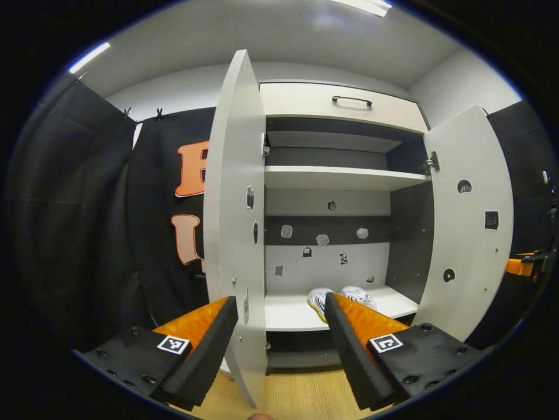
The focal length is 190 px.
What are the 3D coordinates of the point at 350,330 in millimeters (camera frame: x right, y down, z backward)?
(42, 81, -83)

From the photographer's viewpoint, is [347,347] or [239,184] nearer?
[347,347]

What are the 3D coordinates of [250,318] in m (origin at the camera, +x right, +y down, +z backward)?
(-0.046, 0.188, -0.240)

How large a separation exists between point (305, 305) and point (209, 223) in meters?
0.552

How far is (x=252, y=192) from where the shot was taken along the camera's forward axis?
0.963 feet

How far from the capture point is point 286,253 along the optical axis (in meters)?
0.697

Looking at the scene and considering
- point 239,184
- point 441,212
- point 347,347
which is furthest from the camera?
point 441,212

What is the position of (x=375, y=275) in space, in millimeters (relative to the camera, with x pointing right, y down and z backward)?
(417, 318, -685)

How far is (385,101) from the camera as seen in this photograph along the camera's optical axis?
1.373 feet

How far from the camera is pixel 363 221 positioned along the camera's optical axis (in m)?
0.688

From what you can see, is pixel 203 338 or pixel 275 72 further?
pixel 275 72

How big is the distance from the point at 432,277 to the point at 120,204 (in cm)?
125.5

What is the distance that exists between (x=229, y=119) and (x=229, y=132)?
16 millimetres

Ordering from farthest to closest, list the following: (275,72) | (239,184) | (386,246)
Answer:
(275,72)
(386,246)
(239,184)

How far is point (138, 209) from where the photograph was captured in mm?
754

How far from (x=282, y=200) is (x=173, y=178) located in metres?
0.579

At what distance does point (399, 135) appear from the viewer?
1.558ft

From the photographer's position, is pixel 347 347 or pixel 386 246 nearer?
pixel 347 347

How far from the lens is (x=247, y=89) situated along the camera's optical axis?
8.49 inches

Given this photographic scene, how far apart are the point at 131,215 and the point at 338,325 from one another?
98.3cm

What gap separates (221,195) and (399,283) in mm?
730

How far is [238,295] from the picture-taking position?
19.4 centimetres

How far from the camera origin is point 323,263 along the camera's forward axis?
2.275 ft
